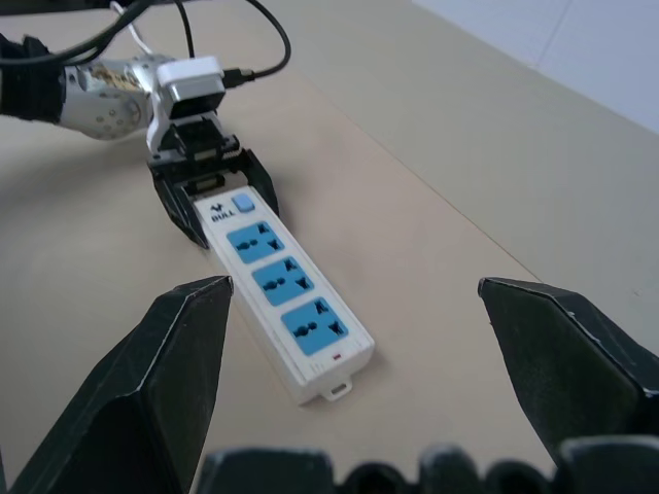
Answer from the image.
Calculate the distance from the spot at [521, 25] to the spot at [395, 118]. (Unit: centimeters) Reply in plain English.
Roughly 31.0 cm in a straight line.
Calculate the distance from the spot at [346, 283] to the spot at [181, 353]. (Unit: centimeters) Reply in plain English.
Roughly 27.0 cm in a straight line.
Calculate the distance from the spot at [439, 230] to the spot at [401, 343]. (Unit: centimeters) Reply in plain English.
Roughly 13.8 cm in a straight line.
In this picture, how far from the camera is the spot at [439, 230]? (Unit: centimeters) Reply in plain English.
Somewhere near 39.6 cm.
